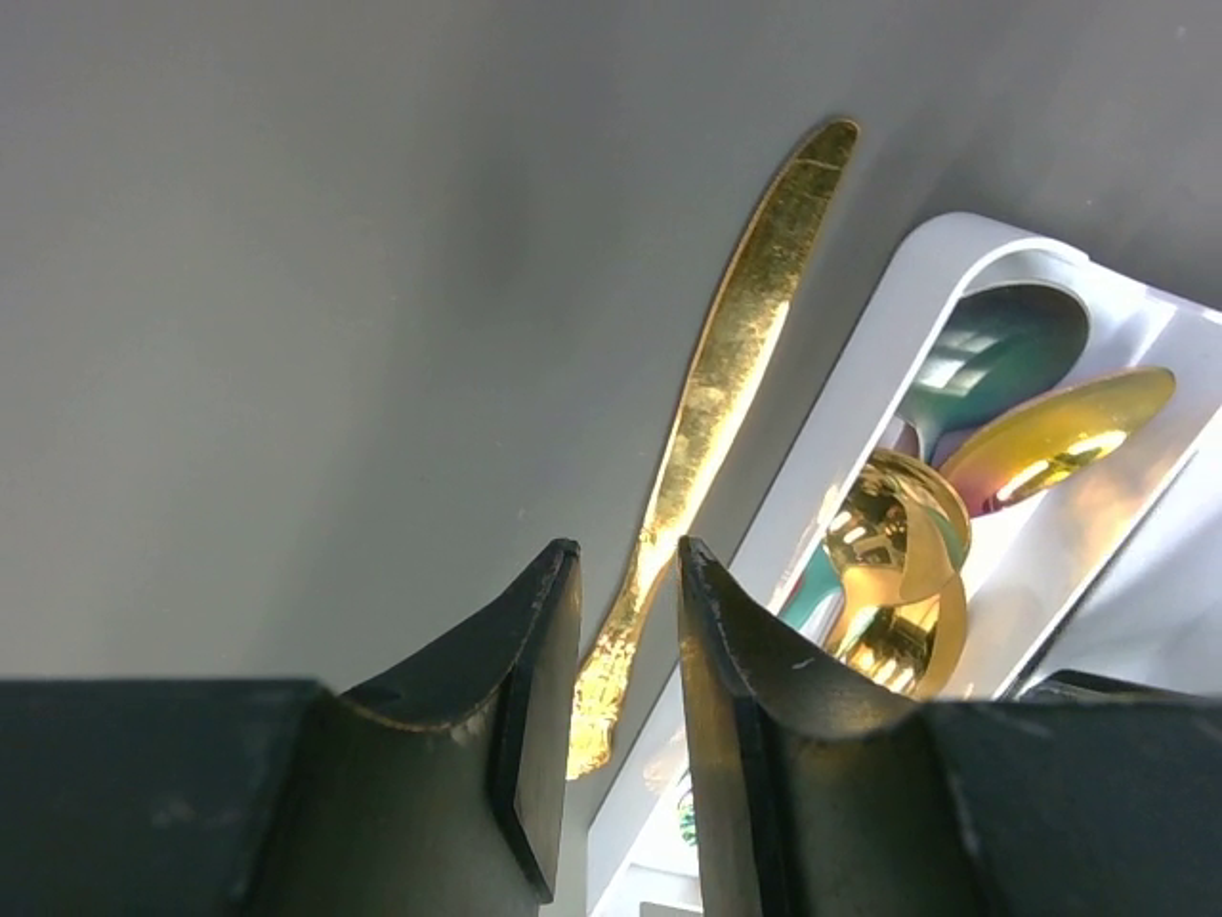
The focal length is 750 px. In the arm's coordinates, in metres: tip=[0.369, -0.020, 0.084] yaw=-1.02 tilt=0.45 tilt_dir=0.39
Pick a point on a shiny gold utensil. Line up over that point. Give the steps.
Shiny gold utensil: pixel (749, 310)
Spot straight below the gripper: (609, 429)
Gap right in the picture ~ 0.037 m
Gap up in the picture ~ 0.034 m
Picture right, in the arm's axes = (cos(yaw), sin(yaw)) = (cos(-1.02), sin(-1.02)) = (0.523, -0.852)
Picture up, in the arm's axes = (-sin(yaw), cos(yaw)) = (0.852, 0.523)
Move = gap right * picture right + gap up * picture up = 0.037 * (0.523, -0.852) + 0.034 * (0.852, 0.523) = (0.048, -0.014) m
New position = tip + move = (0.369, -0.020) + (0.048, -0.014) = (0.417, -0.034) m
Distance to move = sqrt(0.048**2 + (-0.014)**2) = 0.050 m
Lined up to begin with (within 0.02 m)? 0.050 >= 0.02, so no
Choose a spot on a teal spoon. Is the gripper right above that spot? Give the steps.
Teal spoon: pixel (1012, 342)
Spot straight below the gripper: (609, 429)
Gap right in the picture ~ 0.102 m
Gap up in the picture ~ 0.028 m
Picture right, in the arm's axes = (cos(yaw), sin(yaw)) = (cos(-1.02), sin(-1.02)) = (0.523, -0.852)
Picture up, in the arm's axes = (-sin(yaw), cos(yaw)) = (0.852, 0.523)
Move = gap right * picture right + gap up * picture up = 0.102 * (0.523, -0.852) + 0.028 * (0.852, 0.523) = (0.077, -0.072) m
New position = tip + move = (0.369, -0.020) + (0.077, -0.072) = (0.446, -0.092) m
Distance to move = sqrt(0.077**2 + (-0.072)**2) = 0.105 m
Lined up (within 0.02 m)? 0.105 >= 0.02, so no
